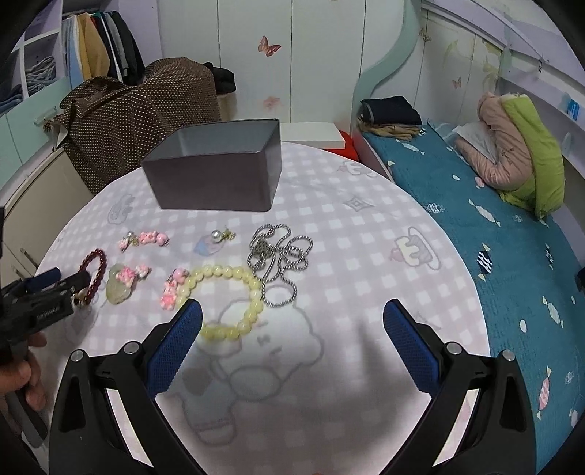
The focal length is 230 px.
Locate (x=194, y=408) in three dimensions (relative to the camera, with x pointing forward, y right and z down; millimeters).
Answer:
(107, -64, 112)

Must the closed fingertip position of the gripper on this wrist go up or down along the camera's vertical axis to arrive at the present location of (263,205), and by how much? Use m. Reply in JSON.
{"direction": "up", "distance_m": 0.069}

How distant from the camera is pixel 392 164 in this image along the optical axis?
33.22 inches

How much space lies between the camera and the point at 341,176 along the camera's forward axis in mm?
272

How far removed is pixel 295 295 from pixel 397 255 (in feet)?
0.324

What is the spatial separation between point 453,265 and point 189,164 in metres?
0.272

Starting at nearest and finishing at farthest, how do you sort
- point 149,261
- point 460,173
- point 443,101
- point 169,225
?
point 149,261 < point 169,225 < point 460,173 < point 443,101

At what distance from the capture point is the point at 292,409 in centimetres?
11.0

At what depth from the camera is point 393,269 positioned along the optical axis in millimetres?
178

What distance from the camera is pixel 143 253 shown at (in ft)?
0.643

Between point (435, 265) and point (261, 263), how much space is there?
0.159m

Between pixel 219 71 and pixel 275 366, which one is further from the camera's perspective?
pixel 219 71

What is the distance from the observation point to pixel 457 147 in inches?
37.46

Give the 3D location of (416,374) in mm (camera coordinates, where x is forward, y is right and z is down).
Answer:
(66, 48, 53)

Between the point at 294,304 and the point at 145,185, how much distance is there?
0.284m

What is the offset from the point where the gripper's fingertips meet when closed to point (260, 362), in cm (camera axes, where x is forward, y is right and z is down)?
(0.3, -2.2, 4.6)

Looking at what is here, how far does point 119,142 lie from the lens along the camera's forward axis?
1.717 ft

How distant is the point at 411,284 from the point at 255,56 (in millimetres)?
1319

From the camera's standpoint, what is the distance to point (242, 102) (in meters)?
1.137

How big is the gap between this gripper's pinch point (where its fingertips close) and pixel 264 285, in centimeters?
4.8

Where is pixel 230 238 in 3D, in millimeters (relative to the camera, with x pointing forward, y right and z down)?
(206, -57, 1)

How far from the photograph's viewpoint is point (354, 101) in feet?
3.683

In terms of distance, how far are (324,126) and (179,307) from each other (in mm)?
1273

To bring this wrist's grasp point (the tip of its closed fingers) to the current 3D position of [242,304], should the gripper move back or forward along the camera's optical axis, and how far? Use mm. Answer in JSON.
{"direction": "forward", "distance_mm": 33}

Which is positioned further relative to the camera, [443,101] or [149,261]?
[443,101]

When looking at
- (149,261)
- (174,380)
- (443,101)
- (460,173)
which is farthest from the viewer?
(443,101)
